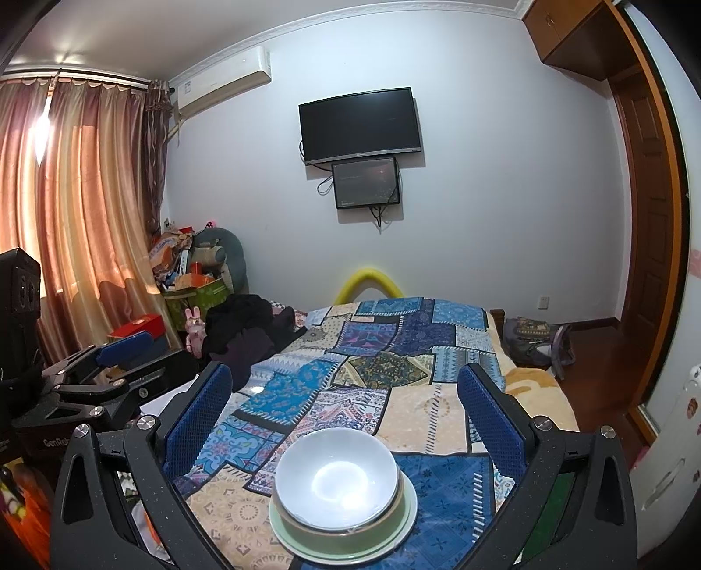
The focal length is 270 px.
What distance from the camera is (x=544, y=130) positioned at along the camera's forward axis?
116.8 cm

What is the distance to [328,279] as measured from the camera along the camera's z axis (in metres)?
1.831

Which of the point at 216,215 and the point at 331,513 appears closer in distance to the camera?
the point at 331,513

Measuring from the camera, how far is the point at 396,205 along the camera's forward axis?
5.204 ft

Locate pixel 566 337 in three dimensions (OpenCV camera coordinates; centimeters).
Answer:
(132.8, 27.7, 118.7)

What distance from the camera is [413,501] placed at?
26.0 centimetres

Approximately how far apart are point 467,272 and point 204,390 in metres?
1.744

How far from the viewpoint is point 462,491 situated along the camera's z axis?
0.914ft

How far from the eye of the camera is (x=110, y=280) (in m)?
1.313

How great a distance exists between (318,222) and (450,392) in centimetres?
144.4

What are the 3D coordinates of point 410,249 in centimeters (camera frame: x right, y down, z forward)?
(42.2, -25.9, 165.0)

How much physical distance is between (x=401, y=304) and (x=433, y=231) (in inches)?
30.37

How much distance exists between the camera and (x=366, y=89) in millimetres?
1382

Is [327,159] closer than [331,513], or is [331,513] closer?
[331,513]

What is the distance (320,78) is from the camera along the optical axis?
1411 mm

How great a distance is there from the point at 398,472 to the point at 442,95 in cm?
184.9

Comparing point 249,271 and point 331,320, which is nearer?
point 331,320

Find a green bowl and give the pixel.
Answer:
[348,544]
